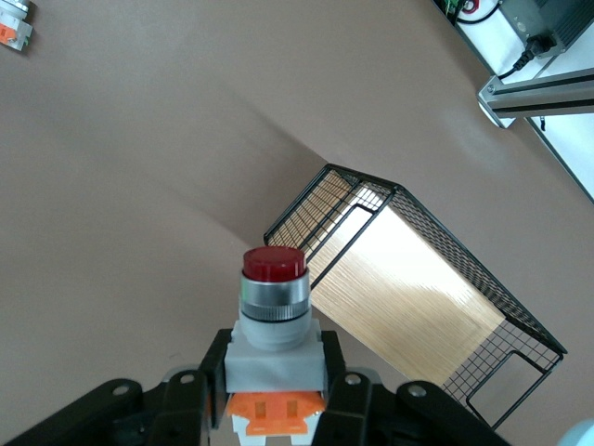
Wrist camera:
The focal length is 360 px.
- distance camera to the red button: 0.127 metres
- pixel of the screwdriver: not visible
- estimated depth of the point at (52, 235): 0.517 metres
